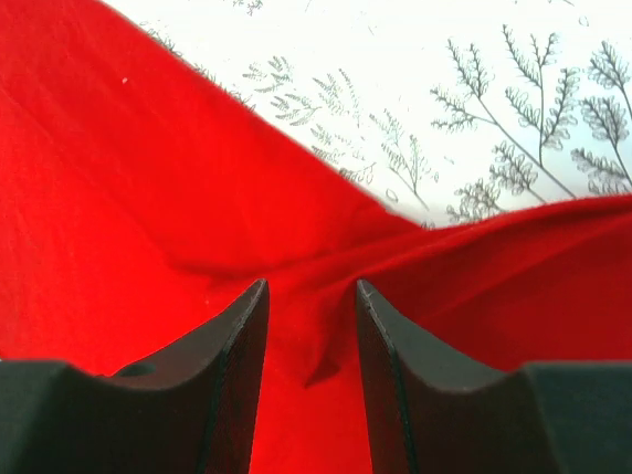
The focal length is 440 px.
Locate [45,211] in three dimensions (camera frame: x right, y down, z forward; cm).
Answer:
(-20.6, -1.9, 32.8)

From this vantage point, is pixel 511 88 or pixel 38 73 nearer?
pixel 511 88

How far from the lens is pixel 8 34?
0.322m

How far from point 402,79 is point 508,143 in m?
0.048

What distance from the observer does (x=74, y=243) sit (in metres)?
0.311

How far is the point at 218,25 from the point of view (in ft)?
0.716

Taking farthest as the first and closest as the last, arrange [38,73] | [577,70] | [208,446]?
[38,73] > [577,70] > [208,446]

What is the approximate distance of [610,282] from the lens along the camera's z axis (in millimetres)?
140

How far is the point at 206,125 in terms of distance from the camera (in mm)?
224

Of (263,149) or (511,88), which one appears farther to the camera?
(263,149)

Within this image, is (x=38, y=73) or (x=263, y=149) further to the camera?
(x=38, y=73)

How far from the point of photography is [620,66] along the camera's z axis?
0.134 m

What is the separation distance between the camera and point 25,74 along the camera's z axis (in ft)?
1.037

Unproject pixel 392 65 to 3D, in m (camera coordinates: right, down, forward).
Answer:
(0.031, -0.069, 0.173)

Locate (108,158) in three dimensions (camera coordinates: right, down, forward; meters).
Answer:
(-0.131, -0.049, 0.272)

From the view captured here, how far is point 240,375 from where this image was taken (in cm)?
9.1

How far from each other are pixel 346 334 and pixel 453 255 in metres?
0.062

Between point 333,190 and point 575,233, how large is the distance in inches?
3.66

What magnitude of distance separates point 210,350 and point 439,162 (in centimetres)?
11.8

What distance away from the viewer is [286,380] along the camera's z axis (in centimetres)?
21.5

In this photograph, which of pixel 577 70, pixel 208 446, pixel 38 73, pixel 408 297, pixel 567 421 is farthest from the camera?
pixel 38 73

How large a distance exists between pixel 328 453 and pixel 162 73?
8.48 inches

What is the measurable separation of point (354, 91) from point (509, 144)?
6.7 cm
